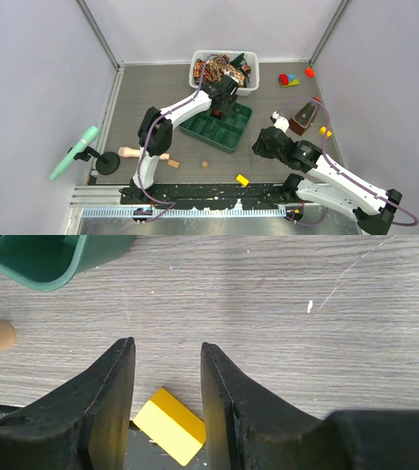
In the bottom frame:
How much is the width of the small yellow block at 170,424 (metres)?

0.034 m wide.

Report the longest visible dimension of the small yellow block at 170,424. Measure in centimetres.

My estimate is 5.1 cm.

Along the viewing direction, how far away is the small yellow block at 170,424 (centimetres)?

Somewhere near 28.3 cm.

